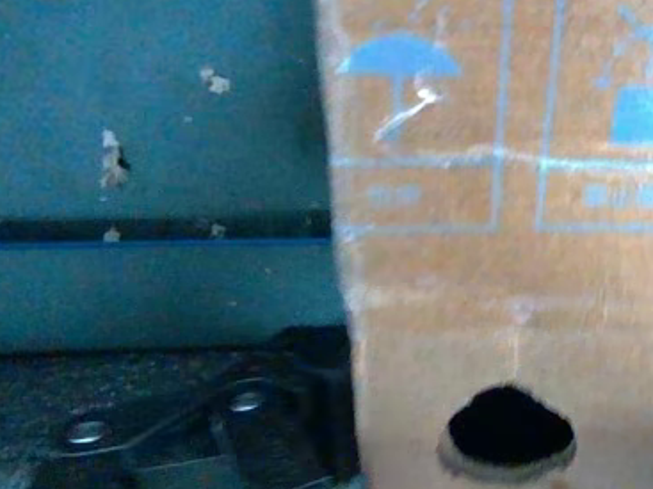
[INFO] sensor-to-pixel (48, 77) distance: 25.6 centimetres
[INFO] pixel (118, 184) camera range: 26.5 centimetres
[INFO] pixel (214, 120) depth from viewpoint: 25.8 centimetres
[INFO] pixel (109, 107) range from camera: 25.8 centimetres
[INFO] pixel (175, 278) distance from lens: 26.8 centimetres
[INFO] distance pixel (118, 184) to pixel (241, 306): 5.5 centimetres
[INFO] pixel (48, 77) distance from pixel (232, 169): 5.9 centimetres
